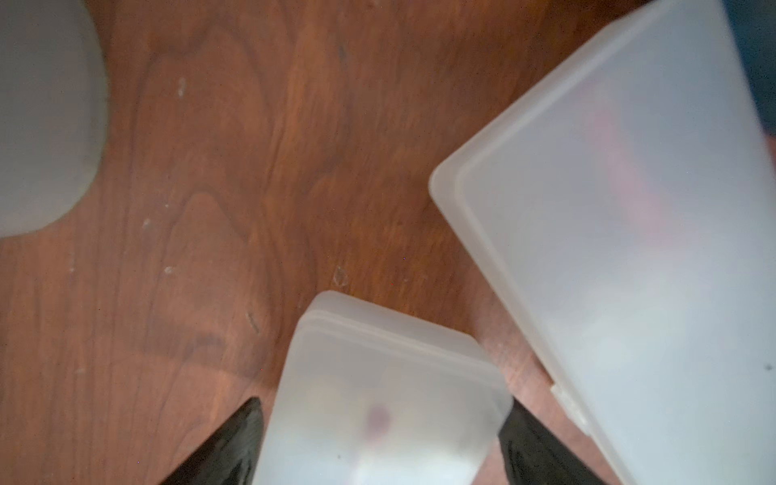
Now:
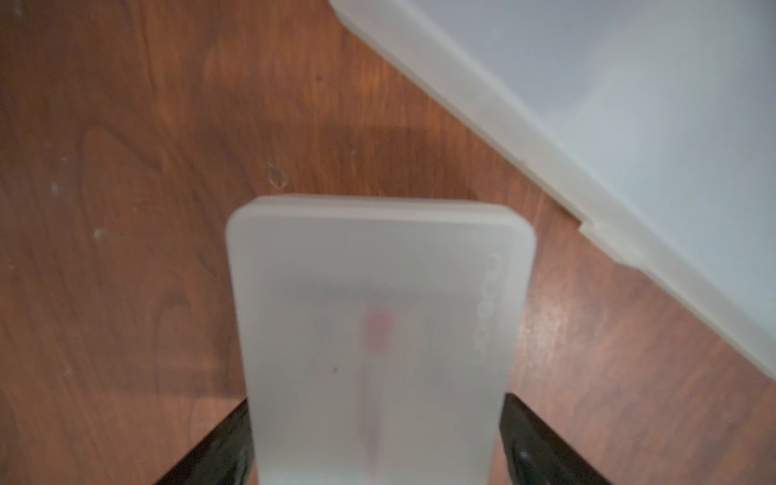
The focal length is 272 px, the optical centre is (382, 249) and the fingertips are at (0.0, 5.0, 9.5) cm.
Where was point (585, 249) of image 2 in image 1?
[551, 401]
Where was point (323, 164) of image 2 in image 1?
[380, 280]
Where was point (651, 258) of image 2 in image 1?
[593, 425]
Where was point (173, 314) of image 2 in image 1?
[206, 351]
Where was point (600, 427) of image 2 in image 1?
out of view
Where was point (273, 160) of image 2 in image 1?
[342, 265]
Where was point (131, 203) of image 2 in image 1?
[209, 256]
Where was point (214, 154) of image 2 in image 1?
[296, 244]
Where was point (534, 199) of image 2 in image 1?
[525, 352]
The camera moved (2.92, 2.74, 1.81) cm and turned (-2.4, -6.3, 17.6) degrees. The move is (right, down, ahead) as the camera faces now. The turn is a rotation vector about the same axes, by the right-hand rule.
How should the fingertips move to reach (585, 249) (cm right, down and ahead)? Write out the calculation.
In image 1: (551, 401)
Lens distortion: small, but non-square pixels can throw off triangulation
Estimated depth ~ 8.6 cm
Right of the camera = (x - centre x) * depth / focal length = (585 - 382) * 8.6 / 272 = 6.4 cm
Down from the camera = (y - centre y) * depth / focal length = (249 - 249) * 8.6 / 272 = 0.0 cm
Offset = (right, down, depth) - fingertips = (6.4, 0.0, 8.6) - (0.0, 5.0, 9.5) = (6.4, -5.0, -0.9) cm
Would the fingertips close on that exact spot? no
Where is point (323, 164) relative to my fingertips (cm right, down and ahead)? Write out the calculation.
In image 1: (380, 280)
Lens distortion: small
Corrected for the turn = (380, 280) rotated by (2.4, 6.3, -17.6) degrees = (417, 263)
Disparity in y = 263 - 164 = 99 px
Pixels from centre = 263 - 249 = 14 px
Depth = (focal length * move down - pixels from centre * move ahead) / disparity = (272 * 2.74 - 14 * 1.81) / 99 = (745.28 - 25.34) / 99 = 719.94 / 99 = 7.3 cm
Right of the camera ~ -1.6 cm
Down from the camera ~ -2.1 cm
Offset = (right, down, depth) - fingertips = (-1.6, -2.1, 7.3) - (0.0, 5.0, 9.5) = (-1.6, -7.1, -2.2) cm
Would the fingertips close on that exact spot? no
